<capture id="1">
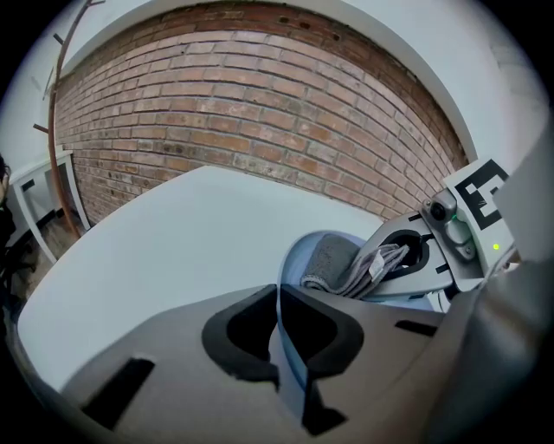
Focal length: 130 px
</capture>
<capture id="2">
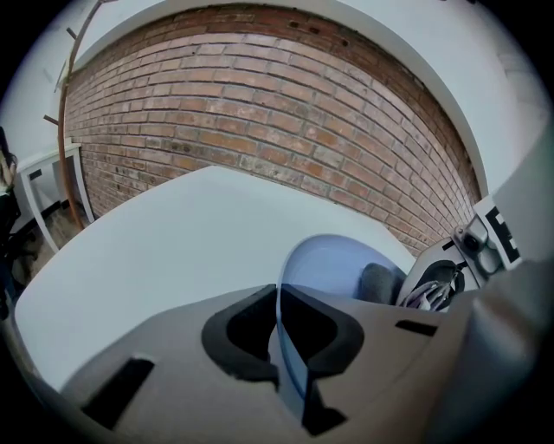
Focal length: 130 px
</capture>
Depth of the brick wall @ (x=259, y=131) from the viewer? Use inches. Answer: Roughly 15.9 inches.
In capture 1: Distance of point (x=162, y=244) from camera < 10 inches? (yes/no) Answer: Yes.
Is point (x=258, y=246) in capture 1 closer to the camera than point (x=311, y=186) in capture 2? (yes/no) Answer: Yes.
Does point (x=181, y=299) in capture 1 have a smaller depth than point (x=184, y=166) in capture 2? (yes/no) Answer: Yes.
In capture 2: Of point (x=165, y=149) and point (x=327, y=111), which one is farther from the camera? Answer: Point (x=165, y=149).
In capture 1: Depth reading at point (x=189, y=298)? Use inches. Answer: Roughly 4.0 inches.
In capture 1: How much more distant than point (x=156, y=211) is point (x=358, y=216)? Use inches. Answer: Roughly 11.4 inches.
